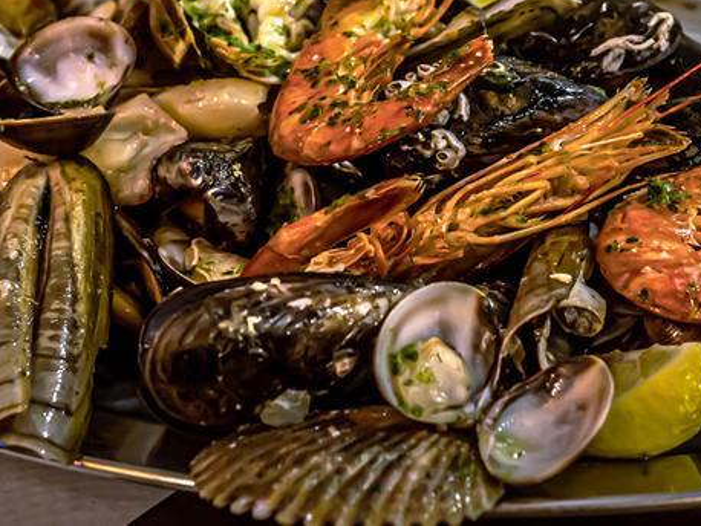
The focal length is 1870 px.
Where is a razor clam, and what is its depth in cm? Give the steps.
Location: (46, 331)
Endpoints: (13, 444), (65, 161)
Apparent size = √((65 − 13)² + (444 − 161)²) = 288 px
True size ≈ 8.0 cm
Distance = focal length × true size ÷ apparent size = 1870 × 8.0 ÷ 288 = 51.9 cm
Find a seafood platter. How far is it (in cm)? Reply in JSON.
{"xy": [355, 222], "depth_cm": 56.1}
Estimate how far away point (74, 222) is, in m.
0.548
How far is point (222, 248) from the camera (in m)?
0.569
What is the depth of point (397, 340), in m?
0.506
